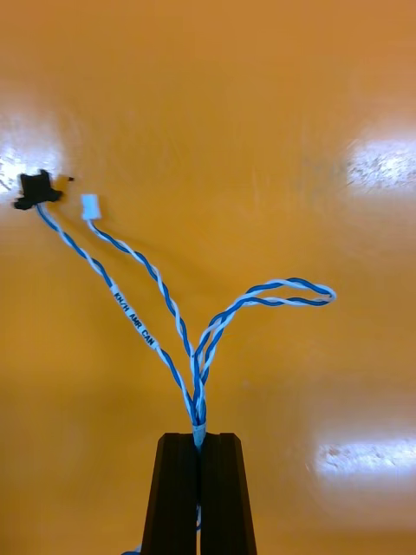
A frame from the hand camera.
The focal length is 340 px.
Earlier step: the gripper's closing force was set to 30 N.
How far away from the viewer does the point at [27, 525] sit? -> 14.4 centimetres
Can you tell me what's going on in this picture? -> A dark two-fingered gripper is over a shiny orange surface, at a bundle of blue and white twisted wires with a black connector, a white connector and a looped section.
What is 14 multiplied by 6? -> 84
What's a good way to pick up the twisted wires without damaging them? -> Grip them gently where they're bundled together, and avoid tugging on the connectors.
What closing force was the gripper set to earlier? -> 30 N
